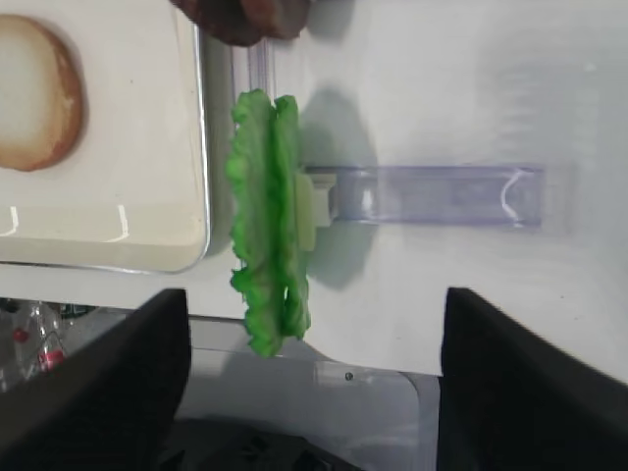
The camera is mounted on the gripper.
| sensor-to-spot at (x=427, y=421) distance | 0.570 metres |
| the spot at (x=528, y=44) depth (from camera) | 0.248 metres |
| depth of the spot at (x=505, y=207) | 0.267 metres |
| dist the spot at (x=528, y=44) to the spot at (x=343, y=179) | 0.119 metres |
